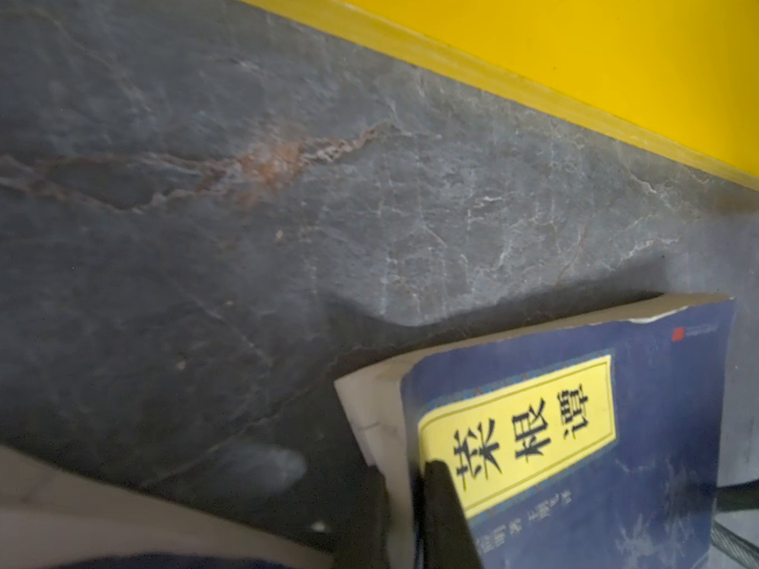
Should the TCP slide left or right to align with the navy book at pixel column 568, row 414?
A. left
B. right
B
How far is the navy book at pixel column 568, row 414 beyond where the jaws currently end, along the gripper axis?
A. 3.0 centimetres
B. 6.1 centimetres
A
